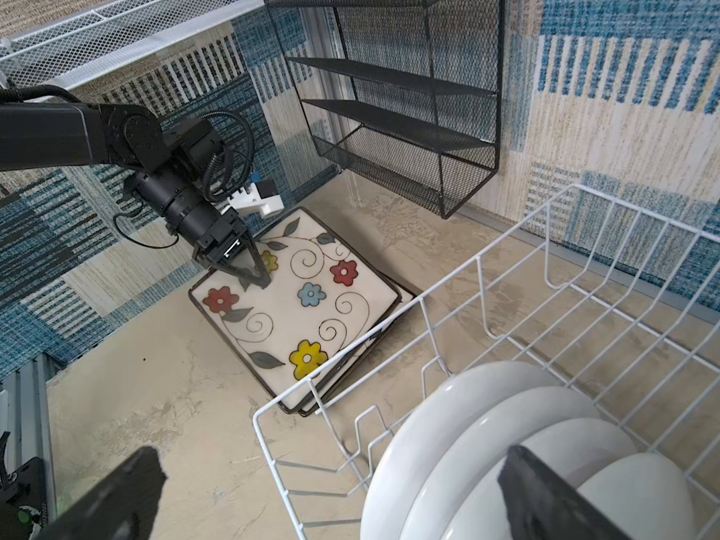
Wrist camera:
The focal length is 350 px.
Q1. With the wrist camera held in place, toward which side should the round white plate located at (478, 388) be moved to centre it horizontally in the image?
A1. left

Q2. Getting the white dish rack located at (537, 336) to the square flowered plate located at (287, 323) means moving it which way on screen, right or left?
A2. left

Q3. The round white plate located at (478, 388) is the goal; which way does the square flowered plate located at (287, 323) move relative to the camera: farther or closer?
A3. closer

